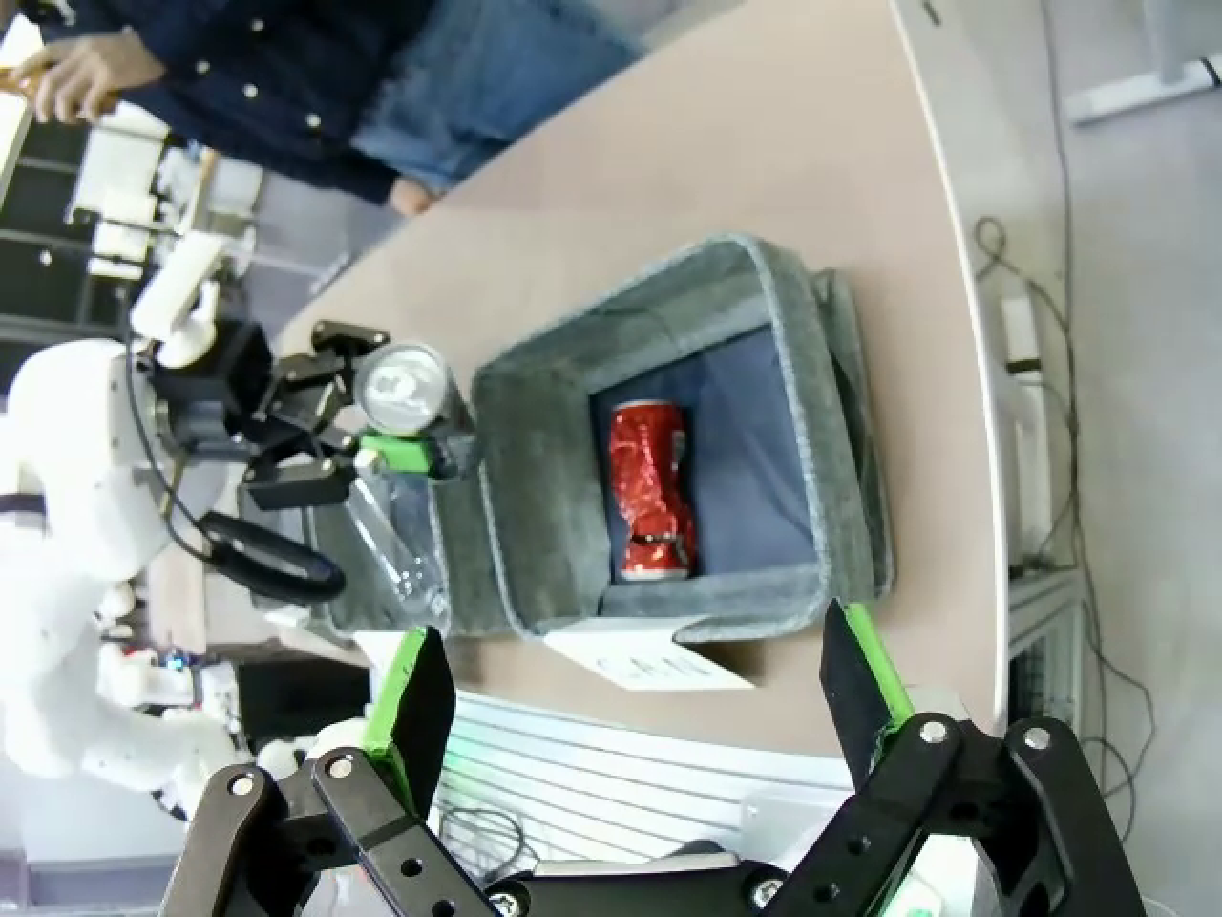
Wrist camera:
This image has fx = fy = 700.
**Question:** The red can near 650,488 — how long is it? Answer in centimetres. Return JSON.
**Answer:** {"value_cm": 12.6}

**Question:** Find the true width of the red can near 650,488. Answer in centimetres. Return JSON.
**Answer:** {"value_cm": 5.0}

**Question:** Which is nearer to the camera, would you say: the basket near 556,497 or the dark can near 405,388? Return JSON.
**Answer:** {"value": "dark can"}

